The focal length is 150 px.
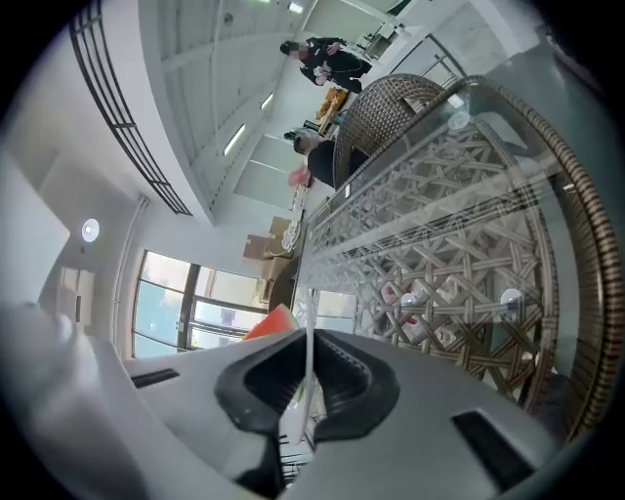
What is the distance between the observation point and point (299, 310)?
0.445 metres

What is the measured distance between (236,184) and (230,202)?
26.31 inches

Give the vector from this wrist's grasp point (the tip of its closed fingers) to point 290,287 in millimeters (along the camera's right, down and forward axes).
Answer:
(-126, 146, 758)

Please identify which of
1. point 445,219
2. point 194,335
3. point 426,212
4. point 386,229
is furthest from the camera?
point 194,335

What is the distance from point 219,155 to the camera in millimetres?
2834

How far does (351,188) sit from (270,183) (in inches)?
189.31

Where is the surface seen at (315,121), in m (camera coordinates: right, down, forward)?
(0.116, -5.126, 4.591)

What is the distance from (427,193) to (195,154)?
337.7 centimetres

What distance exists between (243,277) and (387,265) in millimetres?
4183

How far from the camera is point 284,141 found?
486.2cm

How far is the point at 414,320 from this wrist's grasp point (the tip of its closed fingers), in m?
0.122

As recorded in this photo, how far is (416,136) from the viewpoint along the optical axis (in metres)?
0.159

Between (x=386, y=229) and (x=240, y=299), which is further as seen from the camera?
(x=240, y=299)

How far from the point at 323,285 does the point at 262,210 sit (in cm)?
427.0

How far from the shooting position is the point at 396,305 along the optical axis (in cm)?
16.1

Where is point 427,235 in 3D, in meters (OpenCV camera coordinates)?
(0.129, -0.021, 0.142)

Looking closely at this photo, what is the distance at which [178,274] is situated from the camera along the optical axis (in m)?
3.127

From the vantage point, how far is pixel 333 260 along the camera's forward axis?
0.338m

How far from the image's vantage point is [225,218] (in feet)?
11.989

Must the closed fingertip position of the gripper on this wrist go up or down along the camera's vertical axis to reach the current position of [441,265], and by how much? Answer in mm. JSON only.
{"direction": "up", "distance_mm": 42}

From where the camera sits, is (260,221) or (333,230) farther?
(260,221)

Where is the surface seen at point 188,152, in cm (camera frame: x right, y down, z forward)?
(-207.3, -169.8, 175.0)

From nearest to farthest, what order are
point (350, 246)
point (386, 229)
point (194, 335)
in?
1. point (386, 229)
2. point (350, 246)
3. point (194, 335)

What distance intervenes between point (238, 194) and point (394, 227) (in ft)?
15.426

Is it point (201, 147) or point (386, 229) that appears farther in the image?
point (201, 147)

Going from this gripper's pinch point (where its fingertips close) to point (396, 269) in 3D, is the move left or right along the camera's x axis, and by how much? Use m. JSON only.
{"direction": "right", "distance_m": 0.115}

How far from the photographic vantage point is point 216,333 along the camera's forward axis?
127.89 inches
